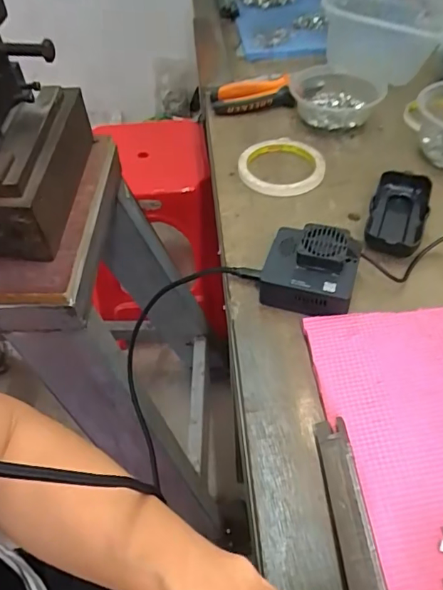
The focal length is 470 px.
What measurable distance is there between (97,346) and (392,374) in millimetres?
341

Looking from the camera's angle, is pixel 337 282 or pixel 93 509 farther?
pixel 337 282

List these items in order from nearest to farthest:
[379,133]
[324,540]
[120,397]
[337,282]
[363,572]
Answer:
[363,572], [324,540], [337,282], [379,133], [120,397]

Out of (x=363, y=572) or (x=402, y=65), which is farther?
(x=402, y=65)

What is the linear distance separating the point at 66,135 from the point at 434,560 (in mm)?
528

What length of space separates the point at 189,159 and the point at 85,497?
856mm

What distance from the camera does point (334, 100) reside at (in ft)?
1.940

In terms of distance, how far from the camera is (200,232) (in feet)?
3.253

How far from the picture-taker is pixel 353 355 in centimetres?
37.0

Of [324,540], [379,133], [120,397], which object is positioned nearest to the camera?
[324,540]

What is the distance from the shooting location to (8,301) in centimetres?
49.8

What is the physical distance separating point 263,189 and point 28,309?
28.6cm

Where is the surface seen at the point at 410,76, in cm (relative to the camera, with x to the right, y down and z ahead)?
(25.9, -29.9, 64.9)

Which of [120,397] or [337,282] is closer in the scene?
[337,282]

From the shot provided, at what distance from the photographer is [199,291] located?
1.119 metres

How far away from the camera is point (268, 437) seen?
343 mm

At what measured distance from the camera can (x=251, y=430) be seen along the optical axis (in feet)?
1.140

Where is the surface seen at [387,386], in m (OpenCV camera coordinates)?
(0.124, 0.068, 0.354)

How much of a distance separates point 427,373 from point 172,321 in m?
0.713

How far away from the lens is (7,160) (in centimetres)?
47.9

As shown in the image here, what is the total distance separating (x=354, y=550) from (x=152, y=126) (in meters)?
0.950

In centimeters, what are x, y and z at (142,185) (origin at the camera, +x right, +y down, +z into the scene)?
(-18.2, -25.1, 108.9)

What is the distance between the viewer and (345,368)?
362 mm
